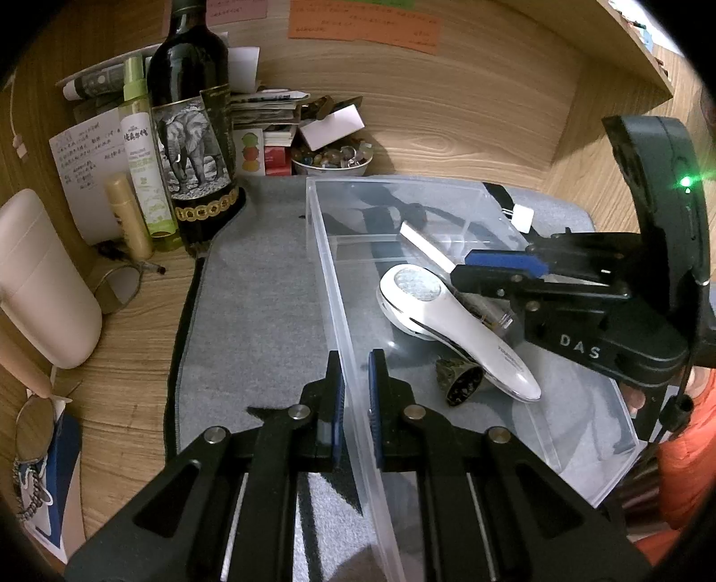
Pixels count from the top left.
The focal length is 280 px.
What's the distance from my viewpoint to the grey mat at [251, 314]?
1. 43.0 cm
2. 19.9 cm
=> 2.
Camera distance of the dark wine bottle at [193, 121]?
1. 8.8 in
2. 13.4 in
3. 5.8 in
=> 3.
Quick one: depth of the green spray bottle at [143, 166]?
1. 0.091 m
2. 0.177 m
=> 2.
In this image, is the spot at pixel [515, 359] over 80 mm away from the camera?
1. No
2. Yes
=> 2.
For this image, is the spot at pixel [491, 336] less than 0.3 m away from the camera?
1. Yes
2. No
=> 1.
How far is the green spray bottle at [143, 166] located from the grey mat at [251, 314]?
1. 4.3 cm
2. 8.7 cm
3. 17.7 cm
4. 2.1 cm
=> 3.
